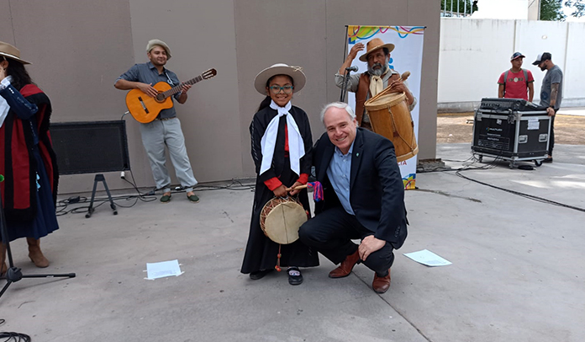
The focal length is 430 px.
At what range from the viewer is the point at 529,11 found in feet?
78.8

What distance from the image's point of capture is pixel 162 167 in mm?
5441

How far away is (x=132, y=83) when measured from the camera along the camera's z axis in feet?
16.6

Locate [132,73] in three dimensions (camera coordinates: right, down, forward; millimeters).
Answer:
(-1910, -1159, 5127)

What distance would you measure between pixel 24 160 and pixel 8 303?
997 mm

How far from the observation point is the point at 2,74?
118 inches

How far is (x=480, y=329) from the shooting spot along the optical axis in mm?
2403

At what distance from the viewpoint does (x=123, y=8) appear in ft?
17.8

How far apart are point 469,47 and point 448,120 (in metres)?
5.66

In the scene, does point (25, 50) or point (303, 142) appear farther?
point (25, 50)

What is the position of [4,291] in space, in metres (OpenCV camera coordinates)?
(-1.98, 0.83, 2.97)

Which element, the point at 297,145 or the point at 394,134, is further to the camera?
the point at 394,134

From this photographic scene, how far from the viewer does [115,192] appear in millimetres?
5707

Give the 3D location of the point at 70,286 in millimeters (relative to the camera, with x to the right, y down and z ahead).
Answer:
(-1592, 828, 3082)

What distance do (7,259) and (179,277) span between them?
60.9 inches

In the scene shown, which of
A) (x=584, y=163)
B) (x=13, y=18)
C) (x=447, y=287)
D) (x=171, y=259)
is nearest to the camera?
(x=447, y=287)

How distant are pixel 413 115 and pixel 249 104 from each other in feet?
7.55

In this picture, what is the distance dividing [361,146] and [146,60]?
3.88 m

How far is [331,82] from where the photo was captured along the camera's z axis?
633cm

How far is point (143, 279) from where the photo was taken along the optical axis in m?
3.18

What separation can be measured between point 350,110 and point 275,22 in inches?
143

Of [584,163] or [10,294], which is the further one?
[584,163]

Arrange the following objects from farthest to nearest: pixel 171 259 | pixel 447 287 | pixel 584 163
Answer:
1. pixel 584 163
2. pixel 171 259
3. pixel 447 287
